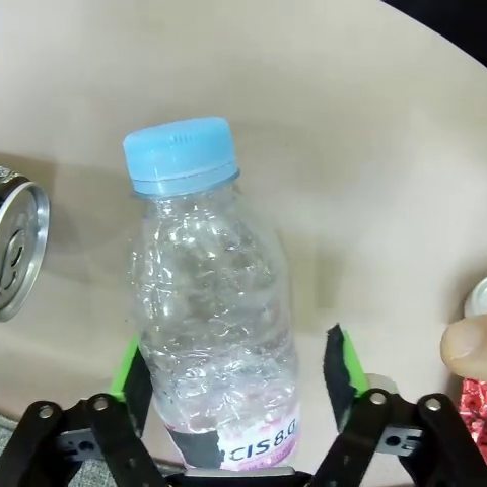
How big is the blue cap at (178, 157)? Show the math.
Actual span ≈ 2.9 cm
Opposite edges: (127, 168), (234, 147)
Span in the image = √((234 − 127)² + (168 − 147)²) = 109 px
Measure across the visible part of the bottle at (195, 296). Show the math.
Actual span ≈ 4.9 cm
Opposite edges: (133, 303), (289, 287)
Span in the image = √((289 − 133)² + (303 − 287)²) = 157 px
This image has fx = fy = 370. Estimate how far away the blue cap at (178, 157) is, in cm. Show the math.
Depth = focal length × actual span / span in the image = 370 × 2.9 / 109 = 9.8 cm
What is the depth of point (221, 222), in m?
0.103
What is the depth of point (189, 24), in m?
0.109
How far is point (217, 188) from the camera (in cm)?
9.9
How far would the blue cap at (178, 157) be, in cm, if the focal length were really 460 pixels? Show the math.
Depth = focal length × actual span / span in the image = 460 × 2.9 / 109 = 12.2 cm
